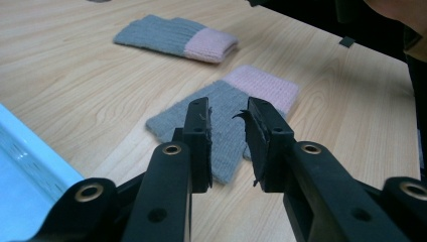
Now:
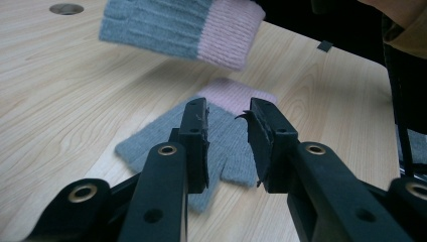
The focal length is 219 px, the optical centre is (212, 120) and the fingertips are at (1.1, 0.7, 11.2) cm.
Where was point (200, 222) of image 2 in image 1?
[223, 193]
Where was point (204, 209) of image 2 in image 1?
[229, 181]
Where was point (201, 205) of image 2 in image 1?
[226, 177]
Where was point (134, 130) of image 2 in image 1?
[163, 108]
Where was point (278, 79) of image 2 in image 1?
[300, 69]
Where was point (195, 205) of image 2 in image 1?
[221, 176]
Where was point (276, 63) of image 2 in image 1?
[298, 55]
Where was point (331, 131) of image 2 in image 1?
[351, 122]
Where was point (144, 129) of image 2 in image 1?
[172, 107]
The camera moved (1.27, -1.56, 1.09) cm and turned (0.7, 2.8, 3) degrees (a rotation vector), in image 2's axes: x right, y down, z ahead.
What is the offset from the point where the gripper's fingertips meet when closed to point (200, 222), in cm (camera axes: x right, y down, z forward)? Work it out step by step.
Match in image 1: (223, 193)
Lens distortion: small
Corrected for the turn = (223, 193) rotated by (-0.7, -2.8, -3) degrees = (216, 195)
Shift in y = 195 - 222 = -27 px
Pixels from centre = 195 - 120 = 75 px
Depth = (focal length × move down - pixels from centre × move ahead) / shift = (219 × (-1.56) - 75 × 1.09) / (-27) = (-341.64 - 81.75) / (-27) = -423.39 / (-27) = 15.7 cm
Right of the camera = (x - centre x) × depth / focal length = (200 - 212) × 15.7 / 219 = -0.9 cm
Down from the camera = (y - centre y) × depth / focal length = (222 - 120) × 15.7 / 219 = 7.3 cm
From the fingertips = (right, down, depth) - fingertips = (-0.9, 7.3, 15.7) - (1.1, 0.7, 11.2) = (-2.0, 6.6, 4.5) cm
Between the fingers? no
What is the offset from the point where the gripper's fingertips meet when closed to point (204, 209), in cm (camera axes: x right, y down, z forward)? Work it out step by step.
Match in image 1: (229, 181)
Lens distortion: small
Corrected for the turn = (229, 181) rotated by (-0.7, -2.8, -3) degrees = (222, 183)
Shift in y = 183 - 209 = -26 px
Pixels from centre = 183 - 120 = 63 px
Depth = (focal length × move down - pixels from centre × move ahead) / shift = (219 × (-1.56) - 63 × 1.09) / (-26) = (-341.64 - 68.67) / (-26) = -410.31 / (-26) = 15.8 cm
Right of the camera = (x - centre x) × depth / focal length = (204 - 212) × 15.8 / 219 = -0.6 cm
Down from the camera = (y - centre y) × depth / focal length = (209 - 120) × 15.8 / 219 = 6.4 cm
From the fingertips = (right, down, depth) - fingertips = (-0.6, 6.4, 15.8) - (1.1, 0.7, 11.2) = (-1.7, 5.7, 4.6) cm
Between the fingers? no
